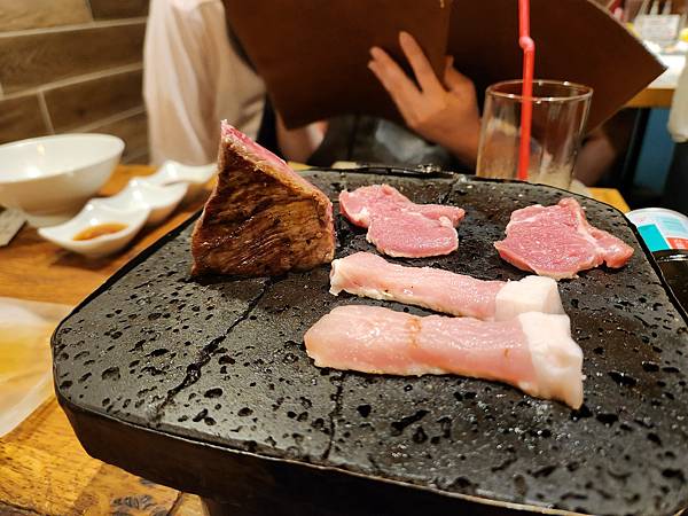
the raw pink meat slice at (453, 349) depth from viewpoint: 286 mm
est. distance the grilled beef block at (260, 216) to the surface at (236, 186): 18 mm
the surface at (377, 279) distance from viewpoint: 327 mm
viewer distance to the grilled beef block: 340 mm
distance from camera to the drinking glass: 454 mm
